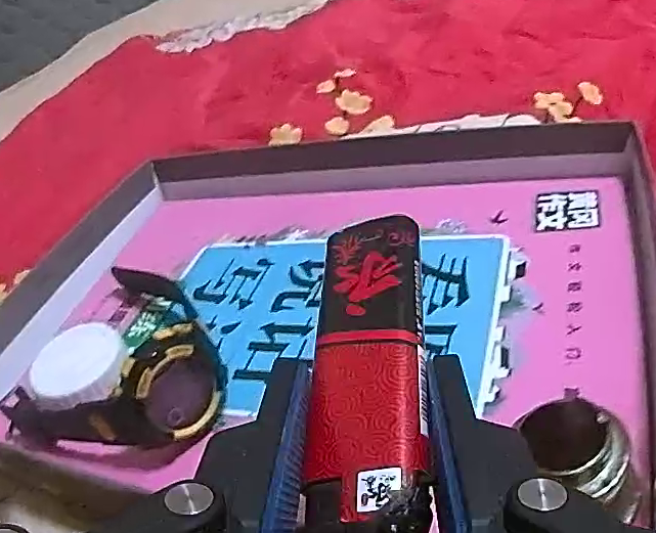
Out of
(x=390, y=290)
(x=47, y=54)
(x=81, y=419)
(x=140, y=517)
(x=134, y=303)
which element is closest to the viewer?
(x=140, y=517)

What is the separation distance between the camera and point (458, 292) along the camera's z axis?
0.267m

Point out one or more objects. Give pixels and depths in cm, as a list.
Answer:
- jar (572, 432): 15.5 cm
- watch (156, 391): 21.8 cm

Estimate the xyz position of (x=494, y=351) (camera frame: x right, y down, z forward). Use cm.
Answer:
(6.3, 3.3, 23.4)

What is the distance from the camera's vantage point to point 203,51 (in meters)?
0.642

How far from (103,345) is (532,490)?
234 millimetres

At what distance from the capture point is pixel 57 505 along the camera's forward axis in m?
0.230

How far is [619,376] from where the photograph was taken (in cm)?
20.4

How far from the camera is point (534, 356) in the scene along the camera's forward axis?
226 mm

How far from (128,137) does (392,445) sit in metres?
0.474

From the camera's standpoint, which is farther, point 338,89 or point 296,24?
point 296,24

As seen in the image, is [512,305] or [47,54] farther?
[47,54]

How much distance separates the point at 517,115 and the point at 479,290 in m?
0.146

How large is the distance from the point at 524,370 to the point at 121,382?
0.146 metres

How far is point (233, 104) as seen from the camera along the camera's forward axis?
50.7 centimetres

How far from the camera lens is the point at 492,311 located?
9.90 inches

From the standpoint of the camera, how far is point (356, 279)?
133 millimetres

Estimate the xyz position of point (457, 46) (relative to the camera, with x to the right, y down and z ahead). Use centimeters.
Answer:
(10.1, -17.2, 46.6)
